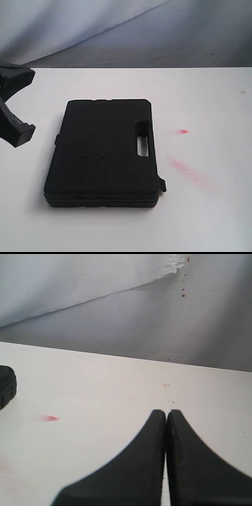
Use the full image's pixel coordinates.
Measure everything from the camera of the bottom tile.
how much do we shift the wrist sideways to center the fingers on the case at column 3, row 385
Just about 27cm to the left.
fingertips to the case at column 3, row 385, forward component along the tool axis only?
31cm from the fingertips.
